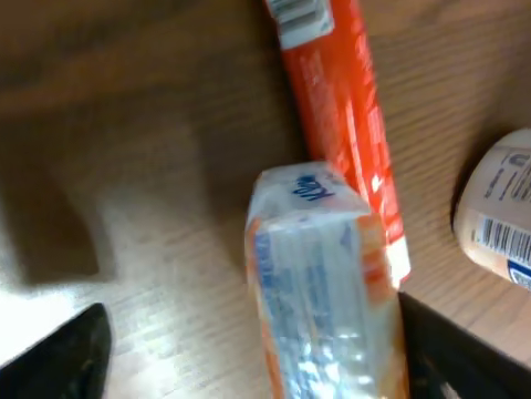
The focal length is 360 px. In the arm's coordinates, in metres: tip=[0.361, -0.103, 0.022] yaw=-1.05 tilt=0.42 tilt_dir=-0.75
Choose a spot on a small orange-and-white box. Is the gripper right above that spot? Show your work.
Small orange-and-white box: at (324, 290)
Spot straight below the gripper: (240, 329)
Error right in the image ≈ 0.008 m
Error up in the image ≈ 0.023 m
Image right, in the arm's axes = (cos(yaw), sin(yaw)) = (cos(-1.05), sin(-1.05)) = (0.498, -0.867)
Image up, in the arm's axes = (-sin(yaw), cos(yaw)) = (0.867, 0.498)
Move = error right × image right + error up × image up = 0.008 × (0.498, -0.867) + 0.023 × (0.867, 0.498) = (0.024, 0.005) m
Target = tip + move = (0.361, -0.103) + (0.024, 0.005) = (0.385, -0.098) m
Length of the move = √(0.024² + 0.005²) = 0.025 m
Lined up (within 0.02 m)? 0.025 ≥ 0.02, so no
